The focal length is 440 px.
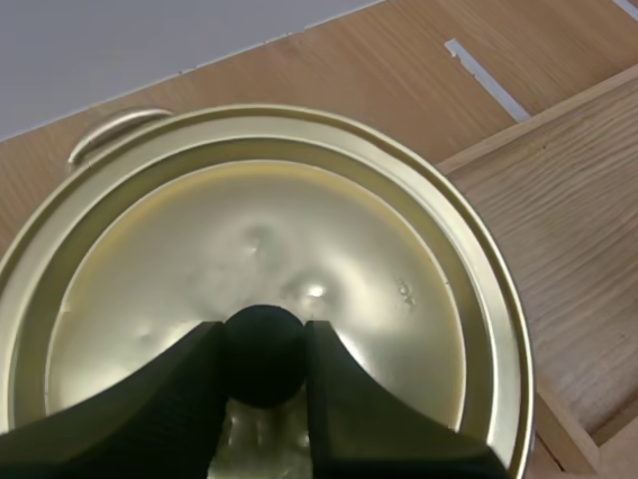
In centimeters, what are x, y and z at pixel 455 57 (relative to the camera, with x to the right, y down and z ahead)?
(10.0, -13.3, 31.7)

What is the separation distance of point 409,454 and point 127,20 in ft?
1.119

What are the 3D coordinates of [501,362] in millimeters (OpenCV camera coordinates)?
(57, 38, 137)

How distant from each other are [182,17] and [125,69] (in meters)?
0.063

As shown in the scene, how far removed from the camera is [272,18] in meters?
0.315

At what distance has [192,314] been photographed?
0.444 feet

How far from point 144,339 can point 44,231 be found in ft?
0.155

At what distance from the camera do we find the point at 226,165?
0.149 meters

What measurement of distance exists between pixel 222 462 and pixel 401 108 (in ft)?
0.794

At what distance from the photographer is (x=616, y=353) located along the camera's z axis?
0.749ft

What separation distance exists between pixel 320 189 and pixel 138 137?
63 millimetres

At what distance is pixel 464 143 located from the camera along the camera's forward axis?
286 millimetres

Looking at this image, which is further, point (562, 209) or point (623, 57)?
point (623, 57)

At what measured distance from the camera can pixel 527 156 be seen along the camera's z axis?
0.902 feet

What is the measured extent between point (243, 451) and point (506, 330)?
0.088m

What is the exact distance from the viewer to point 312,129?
0.486 feet

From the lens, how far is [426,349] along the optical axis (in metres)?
0.141

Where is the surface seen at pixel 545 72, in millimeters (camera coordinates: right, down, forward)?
(167, -123, 319)

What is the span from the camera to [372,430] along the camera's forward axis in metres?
0.063

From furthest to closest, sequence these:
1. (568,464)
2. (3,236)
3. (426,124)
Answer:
(426,124) > (3,236) > (568,464)

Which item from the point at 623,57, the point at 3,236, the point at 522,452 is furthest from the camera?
the point at 623,57

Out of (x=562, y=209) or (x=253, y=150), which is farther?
(x=562, y=209)

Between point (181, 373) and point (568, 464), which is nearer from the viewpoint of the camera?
point (181, 373)
